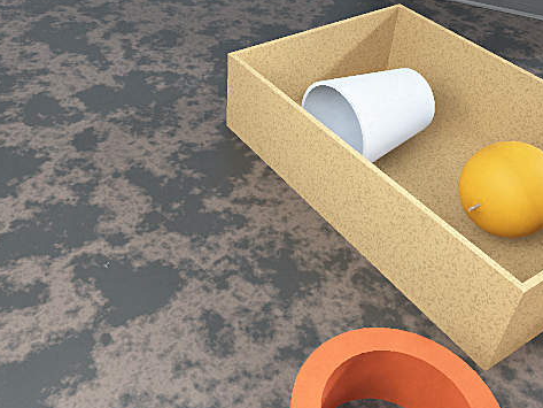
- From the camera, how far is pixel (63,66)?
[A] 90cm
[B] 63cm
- B
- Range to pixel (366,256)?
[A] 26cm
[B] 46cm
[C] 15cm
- B
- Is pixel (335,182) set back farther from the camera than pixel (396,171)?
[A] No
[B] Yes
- A
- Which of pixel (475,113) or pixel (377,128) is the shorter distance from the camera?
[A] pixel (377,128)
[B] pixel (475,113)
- A
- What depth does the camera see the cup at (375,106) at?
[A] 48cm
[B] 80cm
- A
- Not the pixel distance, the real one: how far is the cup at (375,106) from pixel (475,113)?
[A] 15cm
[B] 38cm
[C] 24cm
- A
